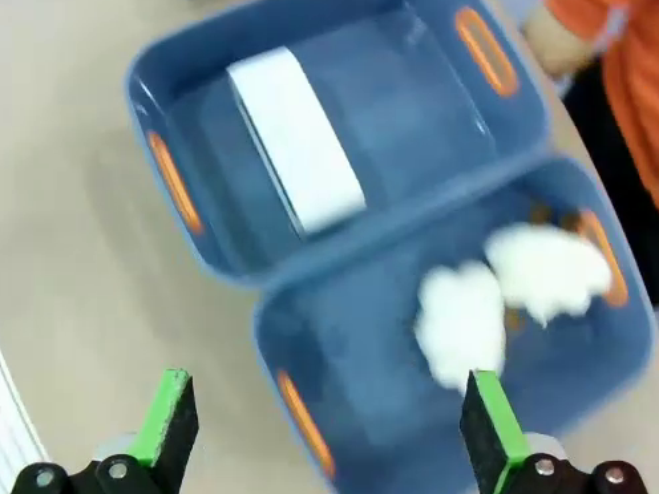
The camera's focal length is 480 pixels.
Report the depth value at the surface at (59, 149).
Answer: 39.5 centimetres
How far does the camera sit from the surface at (561, 379)?
Answer: 38.3 centimetres
How far does the camera sit from the surface at (371, 300)?
Answer: 39.1 centimetres
How far would I have to move to get from the surface at (423, 60) to the surface at (371, 300) in a straight line?
Answer: 22.6 centimetres
how far between the surface at (92, 11) and the surface at (528, 361)
Answer: 54.2 centimetres
